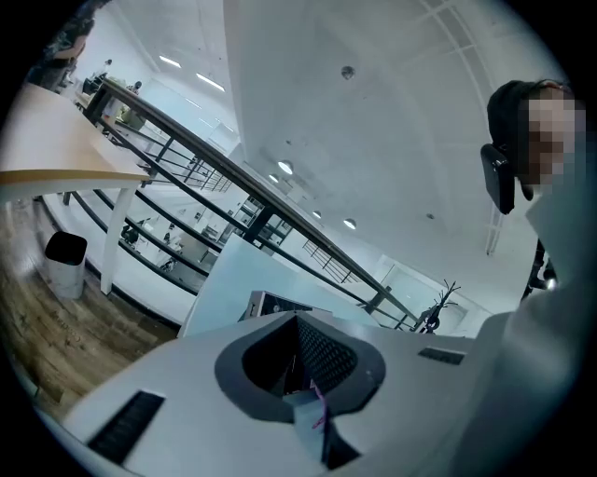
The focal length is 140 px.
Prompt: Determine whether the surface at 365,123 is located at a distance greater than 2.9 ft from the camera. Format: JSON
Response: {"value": true}

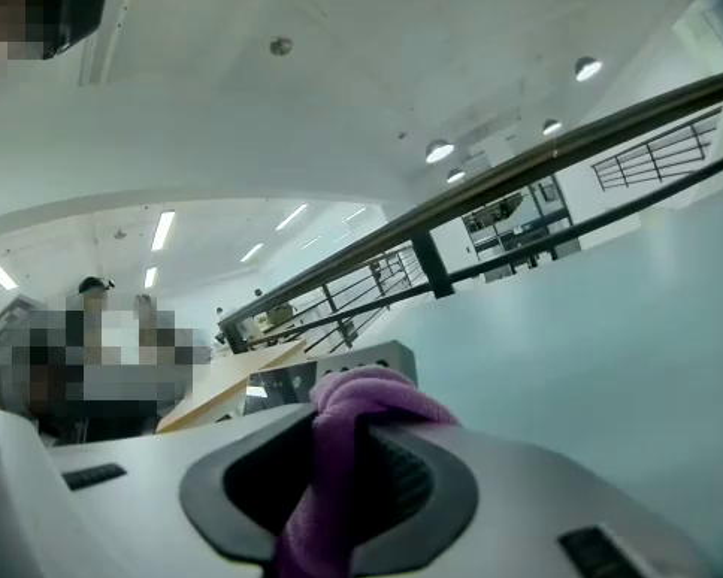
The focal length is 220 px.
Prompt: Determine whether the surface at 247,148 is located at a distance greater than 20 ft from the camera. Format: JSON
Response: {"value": false}

